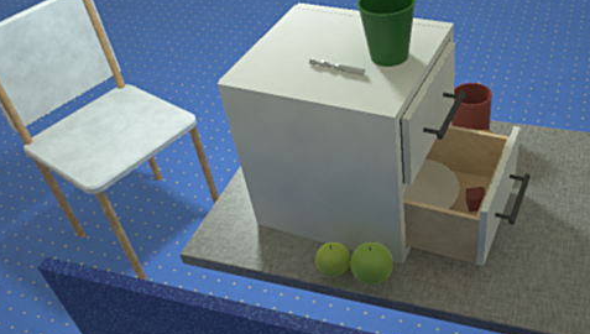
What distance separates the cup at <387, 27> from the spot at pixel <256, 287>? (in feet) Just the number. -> 4.6
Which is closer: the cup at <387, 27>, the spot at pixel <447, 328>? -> cup at <387, 27>
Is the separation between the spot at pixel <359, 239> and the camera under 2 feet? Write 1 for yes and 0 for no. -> 0
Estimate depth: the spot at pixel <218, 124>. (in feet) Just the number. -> 9.6
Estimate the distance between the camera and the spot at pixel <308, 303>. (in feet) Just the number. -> 6.8
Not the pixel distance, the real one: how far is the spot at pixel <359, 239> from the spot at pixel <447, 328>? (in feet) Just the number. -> 3.1
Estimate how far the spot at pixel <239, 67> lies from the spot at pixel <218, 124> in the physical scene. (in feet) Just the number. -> 6.2
